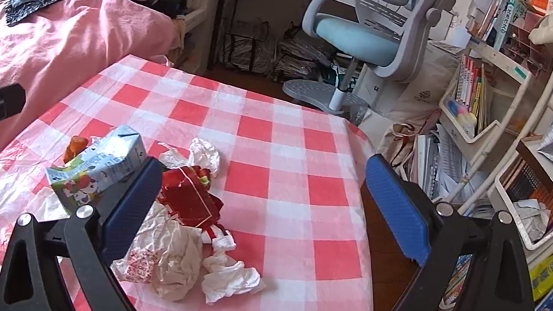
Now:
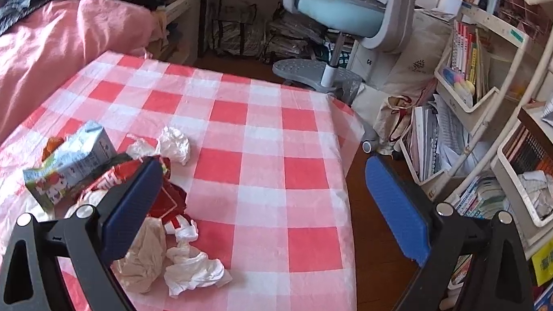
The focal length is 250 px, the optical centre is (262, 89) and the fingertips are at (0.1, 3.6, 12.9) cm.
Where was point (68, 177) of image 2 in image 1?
[99, 181]
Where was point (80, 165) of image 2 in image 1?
[113, 170]
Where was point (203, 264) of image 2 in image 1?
[240, 272]
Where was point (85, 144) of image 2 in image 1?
[118, 149]
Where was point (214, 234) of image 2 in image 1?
[247, 244]
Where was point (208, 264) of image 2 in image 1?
[244, 272]
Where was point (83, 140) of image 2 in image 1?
[115, 144]
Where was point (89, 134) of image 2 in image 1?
[123, 139]
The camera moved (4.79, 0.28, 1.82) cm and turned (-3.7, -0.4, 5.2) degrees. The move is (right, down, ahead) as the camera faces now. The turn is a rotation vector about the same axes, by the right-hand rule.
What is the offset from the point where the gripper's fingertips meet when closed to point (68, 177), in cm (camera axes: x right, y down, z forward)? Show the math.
Same point in image 1: (99, 181)
Lens distortion: too large to triangulate
Depth by eye ≈ 19.0 cm
Right of the camera ≈ -20.3 cm
Down from the camera ≈ 9.2 cm
From the fingertips = (right, down, depth) − fingertips = (-20.3, 9.2, 19.0) − (0.1, 3.6, 12.9) = (-20.4, 5.6, 6.1) cm
If I closed now, would that point be between the fingertips? no
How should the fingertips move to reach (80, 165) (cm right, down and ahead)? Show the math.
Same point in image 1: (113, 170)
Lens distortion: too large to triangulate
Depth by eye ≈ 20.3 cm
Right of the camera ≈ -19.2 cm
Down from the camera ≈ 8.0 cm
From the fingertips = (right, down, depth) − fingertips = (-19.2, 8.0, 20.3) − (0.1, 3.6, 12.9) = (-19.3, 4.4, 7.4) cm
If I closed now, would that point be between the fingertips? no
